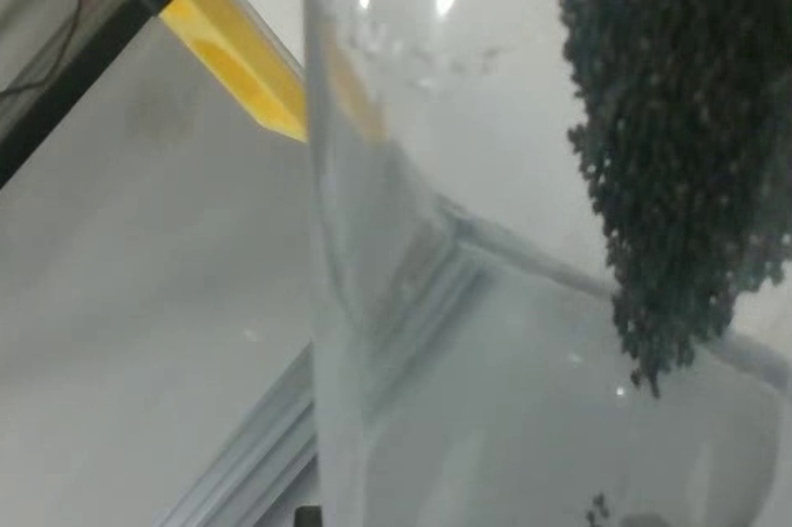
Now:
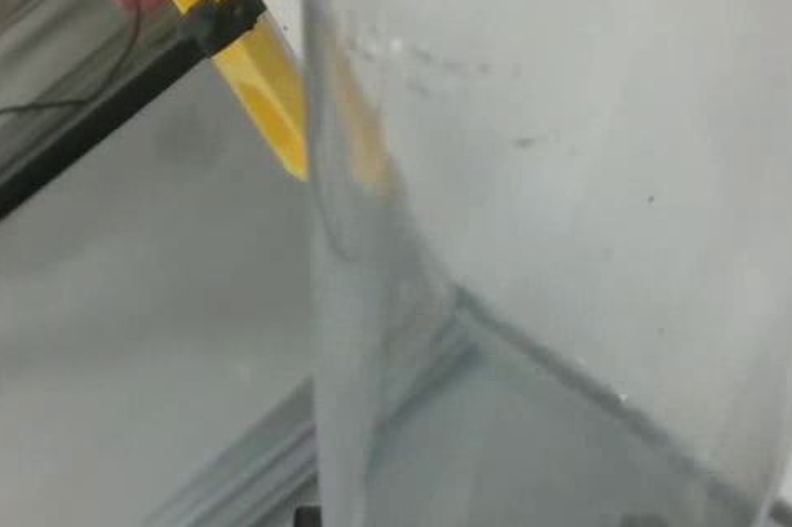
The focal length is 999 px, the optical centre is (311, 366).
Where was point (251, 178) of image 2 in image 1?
[226, 138]
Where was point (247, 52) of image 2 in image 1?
[195, 4]
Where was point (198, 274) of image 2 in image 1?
[188, 243]
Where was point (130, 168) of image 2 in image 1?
[104, 148]
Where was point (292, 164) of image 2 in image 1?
[263, 117]
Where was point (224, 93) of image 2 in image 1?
[182, 54]
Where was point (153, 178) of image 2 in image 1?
[128, 154]
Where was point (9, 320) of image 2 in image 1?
[9, 320]
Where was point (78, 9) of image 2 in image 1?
out of view
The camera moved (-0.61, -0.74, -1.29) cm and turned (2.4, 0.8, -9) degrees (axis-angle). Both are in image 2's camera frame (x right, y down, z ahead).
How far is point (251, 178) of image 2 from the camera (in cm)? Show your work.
In image 1: (226, 138)
Lens distortion: small
Corrected for the turn = (226, 138) rotated by (-2.4, -0.8, 9) degrees = (246, 170)
Parallax in y = 170 - 178 = -8 px, too small to triangulate
Depth: about 146.1 cm
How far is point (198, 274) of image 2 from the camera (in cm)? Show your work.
In image 1: (188, 243)
Lens distortion: small
Corrected for the turn = (188, 243) rotated by (-2.4, -0.8, 9) degrees = (192, 266)
Parallax in y = 266 - 274 = -8 px, too small to triangulate
Depth: about 136.3 cm
